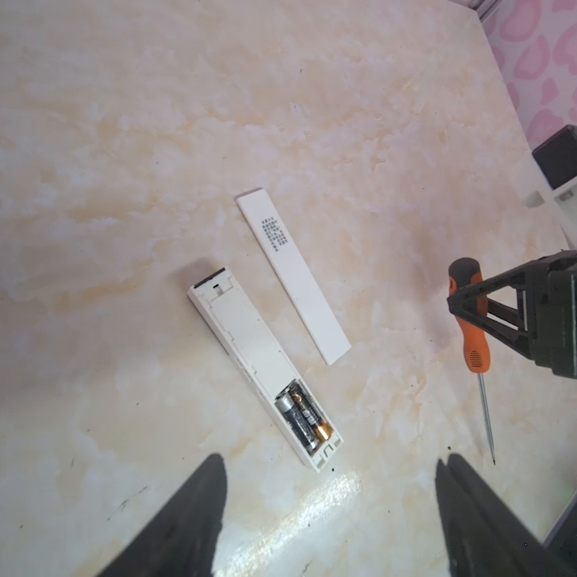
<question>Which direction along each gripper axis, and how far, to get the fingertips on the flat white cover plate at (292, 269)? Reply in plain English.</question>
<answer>The TCP reaches the flat white cover plate at (292, 269) after a tool-frame translation of 31 mm to the left, 23 mm down and 193 mm forward.</answer>
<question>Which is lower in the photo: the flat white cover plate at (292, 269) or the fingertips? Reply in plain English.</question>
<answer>The fingertips are lower in the photo.</answer>
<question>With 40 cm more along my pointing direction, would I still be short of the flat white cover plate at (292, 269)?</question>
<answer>nope</answer>
